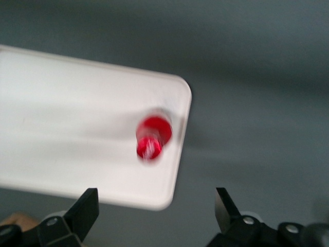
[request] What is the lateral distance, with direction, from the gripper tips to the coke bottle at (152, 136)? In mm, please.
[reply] Left 6 millimetres.
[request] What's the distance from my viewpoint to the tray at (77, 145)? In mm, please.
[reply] 392 millimetres.
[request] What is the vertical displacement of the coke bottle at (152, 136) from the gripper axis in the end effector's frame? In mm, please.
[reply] Up 31 millimetres.
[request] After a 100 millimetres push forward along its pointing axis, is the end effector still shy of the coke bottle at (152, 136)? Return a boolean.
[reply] False
